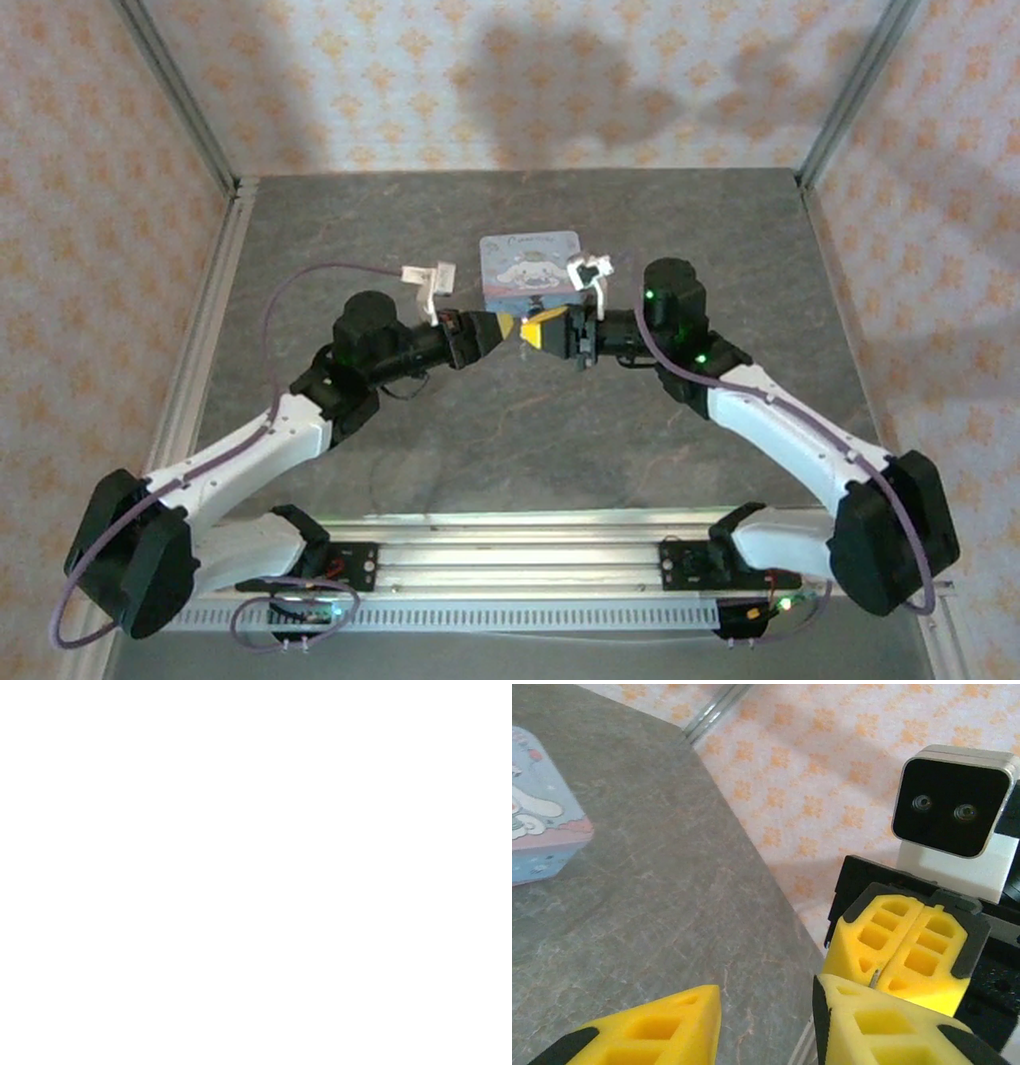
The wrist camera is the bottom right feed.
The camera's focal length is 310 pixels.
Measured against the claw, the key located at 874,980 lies right.
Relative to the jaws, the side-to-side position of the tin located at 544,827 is 18.9 centimetres left.
